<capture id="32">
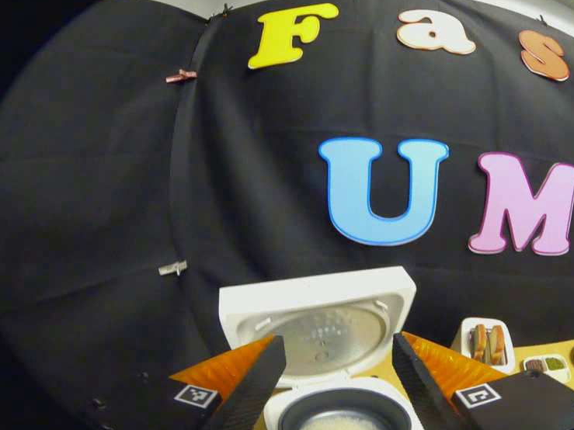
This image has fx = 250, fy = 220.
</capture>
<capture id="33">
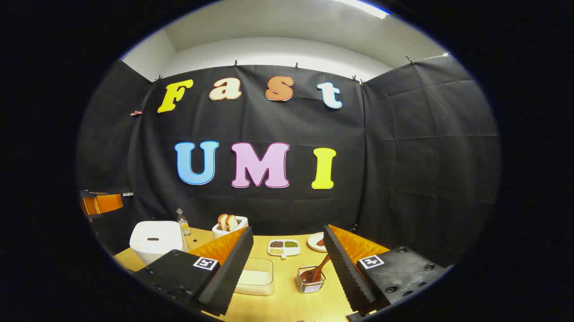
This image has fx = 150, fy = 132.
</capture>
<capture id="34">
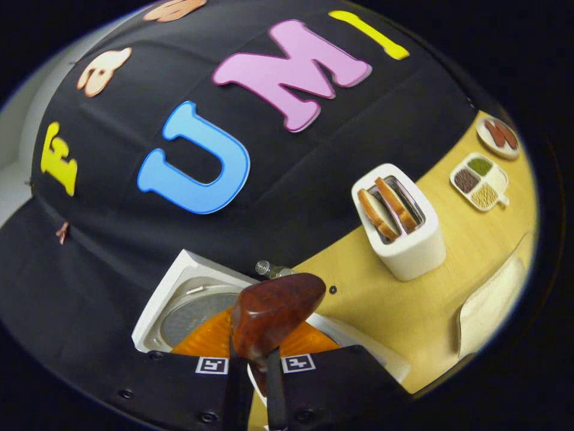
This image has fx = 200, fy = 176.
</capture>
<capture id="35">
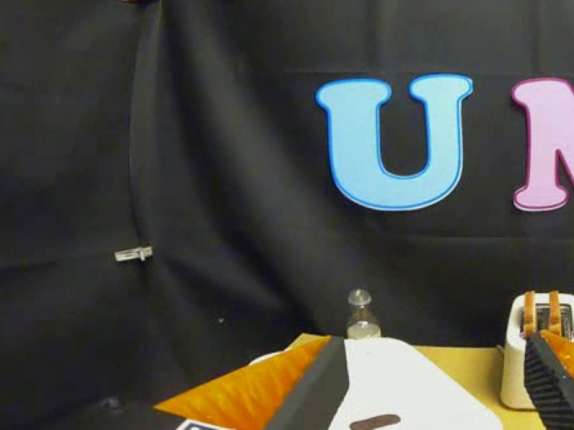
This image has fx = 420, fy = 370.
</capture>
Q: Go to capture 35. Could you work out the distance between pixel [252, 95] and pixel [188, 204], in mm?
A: The distance from pixel [252, 95] to pixel [188, 204] is 341 millimetres.
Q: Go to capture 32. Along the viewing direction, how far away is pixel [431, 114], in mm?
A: Pixel [431, 114] lies at roughly 505 millimetres from the camera.
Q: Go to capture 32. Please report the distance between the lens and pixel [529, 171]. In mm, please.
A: The z-distance from the camera to pixel [529, 171] is 398 millimetres.
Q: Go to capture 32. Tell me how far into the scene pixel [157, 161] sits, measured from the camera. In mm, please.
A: Seen from the camera, pixel [157, 161] lies at a depth of 708 millimetres.
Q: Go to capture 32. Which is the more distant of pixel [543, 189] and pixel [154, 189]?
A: Depth comparison of pixel [543, 189] and pixel [154, 189]: the farther is pixel [154, 189].
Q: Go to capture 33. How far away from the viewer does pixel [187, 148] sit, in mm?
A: Judging by eye, pixel [187, 148] is 785 millimetres from the camera.
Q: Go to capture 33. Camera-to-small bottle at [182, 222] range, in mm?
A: Relative to the camera, the small bottle at [182, 222] sits at a depth of 579 millimetres.
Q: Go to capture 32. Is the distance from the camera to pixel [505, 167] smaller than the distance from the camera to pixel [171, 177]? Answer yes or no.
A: yes
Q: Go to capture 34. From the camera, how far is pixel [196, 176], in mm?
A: Measured from the camera, pixel [196, 176] is 489 millimetres away.
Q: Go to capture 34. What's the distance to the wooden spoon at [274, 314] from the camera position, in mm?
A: Looking through the camera, the wooden spoon at [274, 314] is about 73 millimetres away.
